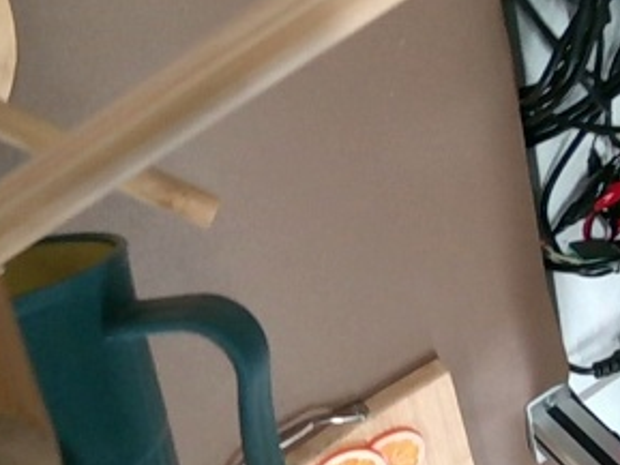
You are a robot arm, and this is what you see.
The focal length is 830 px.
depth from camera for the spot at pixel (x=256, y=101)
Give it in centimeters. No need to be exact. About 41 cm.
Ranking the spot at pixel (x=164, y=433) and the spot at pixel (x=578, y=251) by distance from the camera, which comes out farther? The spot at pixel (x=578, y=251).
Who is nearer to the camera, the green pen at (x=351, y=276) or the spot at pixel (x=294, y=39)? Green pen not found.
